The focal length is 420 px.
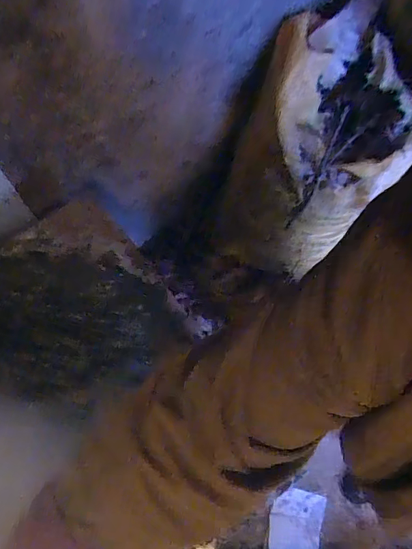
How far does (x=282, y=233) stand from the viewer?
1.189 metres

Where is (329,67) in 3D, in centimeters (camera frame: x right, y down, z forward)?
(26.7, -44.5, 96.5)

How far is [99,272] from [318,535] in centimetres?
107.1

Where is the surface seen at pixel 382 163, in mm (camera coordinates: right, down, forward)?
(386, -239, 950)

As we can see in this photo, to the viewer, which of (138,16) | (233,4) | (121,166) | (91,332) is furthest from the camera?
(121,166)

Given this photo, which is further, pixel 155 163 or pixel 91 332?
pixel 155 163

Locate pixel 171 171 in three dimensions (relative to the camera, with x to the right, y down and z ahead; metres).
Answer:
(-0.092, -0.269, 1.146)

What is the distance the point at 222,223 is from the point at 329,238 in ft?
0.991

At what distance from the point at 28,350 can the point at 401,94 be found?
36.84 inches

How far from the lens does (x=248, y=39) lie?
1.003 m

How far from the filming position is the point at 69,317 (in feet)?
2.165

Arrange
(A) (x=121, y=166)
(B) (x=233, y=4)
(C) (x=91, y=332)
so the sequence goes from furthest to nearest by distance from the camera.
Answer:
(A) (x=121, y=166) → (B) (x=233, y=4) → (C) (x=91, y=332)

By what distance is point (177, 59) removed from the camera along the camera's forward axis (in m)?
0.888

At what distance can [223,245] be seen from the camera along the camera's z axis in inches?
50.76

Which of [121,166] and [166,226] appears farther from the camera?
[166,226]

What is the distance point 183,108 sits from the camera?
1073 millimetres

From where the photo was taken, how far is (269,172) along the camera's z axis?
1.021m

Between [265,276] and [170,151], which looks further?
[265,276]

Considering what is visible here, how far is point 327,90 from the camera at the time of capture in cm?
99.6

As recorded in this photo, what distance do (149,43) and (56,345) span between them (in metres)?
0.571

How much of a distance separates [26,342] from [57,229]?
0.219 m

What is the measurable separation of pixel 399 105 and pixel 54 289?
83.3cm

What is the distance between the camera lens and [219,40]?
945 millimetres
